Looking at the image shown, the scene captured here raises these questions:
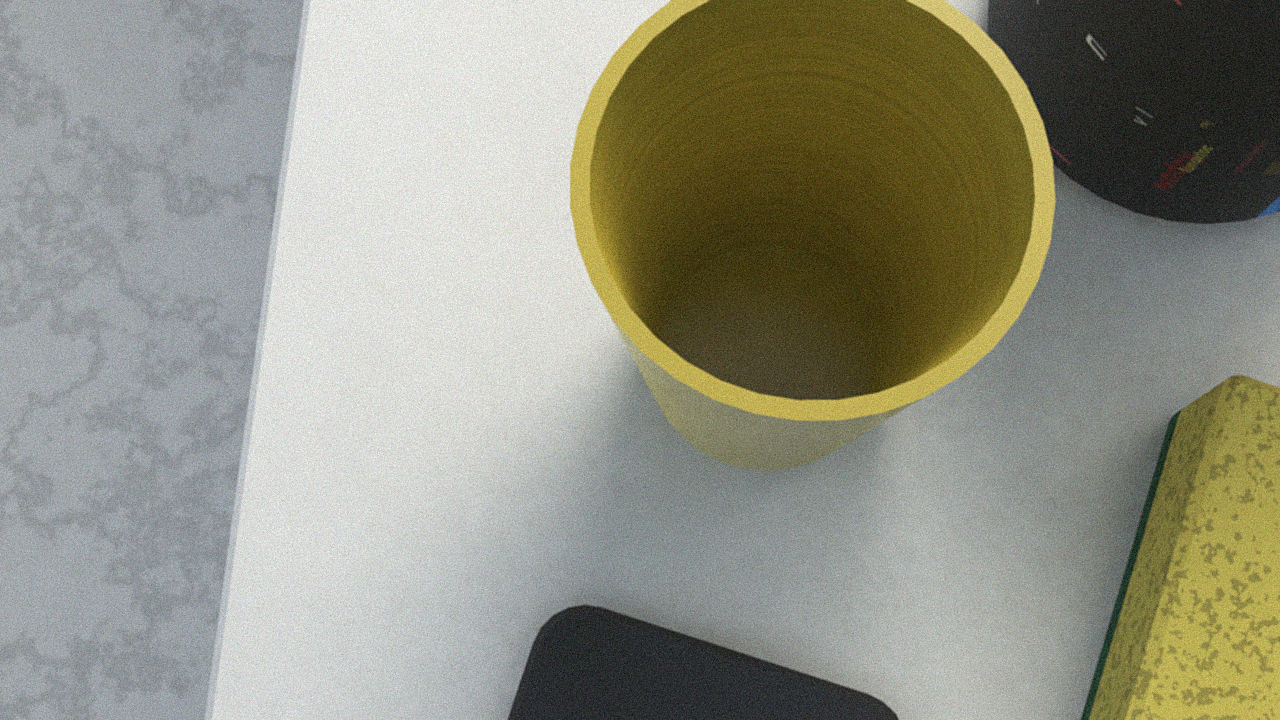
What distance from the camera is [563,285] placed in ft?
1.178

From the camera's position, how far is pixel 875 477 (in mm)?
349

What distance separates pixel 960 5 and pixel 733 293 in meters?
0.085

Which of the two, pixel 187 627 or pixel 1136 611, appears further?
pixel 187 627

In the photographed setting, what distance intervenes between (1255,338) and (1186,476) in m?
0.051

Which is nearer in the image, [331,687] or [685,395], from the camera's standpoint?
[685,395]

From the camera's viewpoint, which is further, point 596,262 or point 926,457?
point 926,457

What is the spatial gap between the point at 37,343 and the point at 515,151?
0.862 metres

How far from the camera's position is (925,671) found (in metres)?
0.340

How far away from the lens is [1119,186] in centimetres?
34.7

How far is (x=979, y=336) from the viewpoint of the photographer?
0.806 ft

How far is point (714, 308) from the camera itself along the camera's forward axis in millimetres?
353

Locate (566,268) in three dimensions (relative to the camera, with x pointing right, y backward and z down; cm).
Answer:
(-1.6, -36.0, -2.0)

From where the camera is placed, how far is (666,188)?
1.007ft

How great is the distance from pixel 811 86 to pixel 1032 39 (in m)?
0.066

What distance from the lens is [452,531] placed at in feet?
1.138

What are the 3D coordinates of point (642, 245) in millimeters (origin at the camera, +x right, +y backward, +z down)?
(0, -310, -21)
